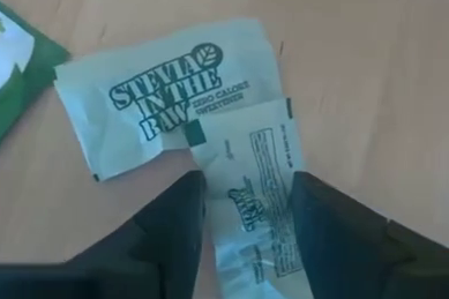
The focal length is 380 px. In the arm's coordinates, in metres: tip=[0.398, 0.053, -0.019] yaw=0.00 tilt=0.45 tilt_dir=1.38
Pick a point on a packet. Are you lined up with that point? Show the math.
Packet: pixel (254, 223)
Where the gripper would land: (248, 200)
Error right in the picture ≈ 0.002 m
Error up in the picture ≈ -0.007 m
Picture right, in the arm's axes = (cos(yaw), sin(yaw)) = (cos(0.00), sin(0.00)) = (1.000, 0.000)
Picture up, in the arm's axes = (-sin(yaw), cos(yaw)) = (0.000, 1.000)
Move = error right * picture right + error up * picture up = 0.002 * (1.000, 0.000) + (-0.007) * (0.000, 1.000) = (0.002, -0.007) m
Target = tip + move = (0.398, 0.053) + (0.002, -0.007) = (0.400, 0.046) m
Distance to move = sqrt(0.002^2 + (-0.007)^2) = 0.007 m
Lined up (within 0.02 m)? 0.007 < 0.02, so yes
